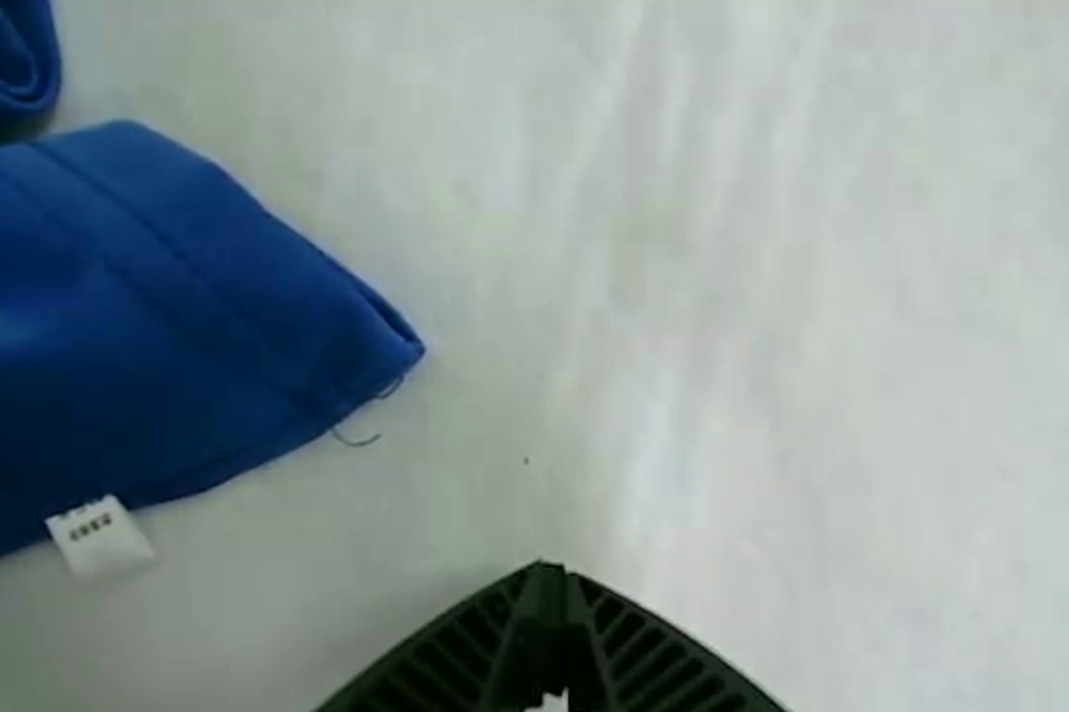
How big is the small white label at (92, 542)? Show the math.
Actual span ~ 1.3 cm
Opposite edges: (64, 554), (136, 525)
Span in the image = sqrt((136 - 64)**2 + (554 - 525)**2) = 78 px
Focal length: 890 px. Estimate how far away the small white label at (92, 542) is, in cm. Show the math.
Distance = focal length * actual span / span in the image = 890 * 1.3 / 78 = 14.8 cm
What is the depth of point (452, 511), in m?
0.138
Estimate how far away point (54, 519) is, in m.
0.139
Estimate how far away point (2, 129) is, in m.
0.129
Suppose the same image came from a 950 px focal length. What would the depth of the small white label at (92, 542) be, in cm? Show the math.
Distance = focal length * actual span / span in the image = 950 * 1.3 / 78 = 15.8 cm
